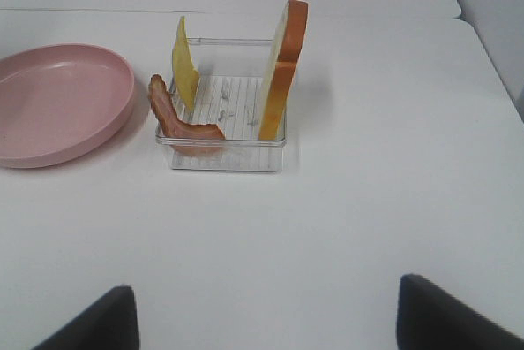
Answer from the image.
Q: Can you confirm the jaws are lined up with the smooth bacon strip at (174,127) to within 3.8 cm? Return a boolean.
A: false
Q: if the hand moves 80 cm straight ahead, does it still fall short of the smooth bacon strip at (174,127)
Return a boolean.
A: false
Q: How far laterally do the gripper fingers have to travel to be aligned with the toy bread slice at (289,34)? [cm] Just the number. Count left as positive.
A: -3.3
Q: The toy bread slice at (289,34) — how far ahead of the fingertips along the approach axis? [cm] Just the number.
A: 33.2
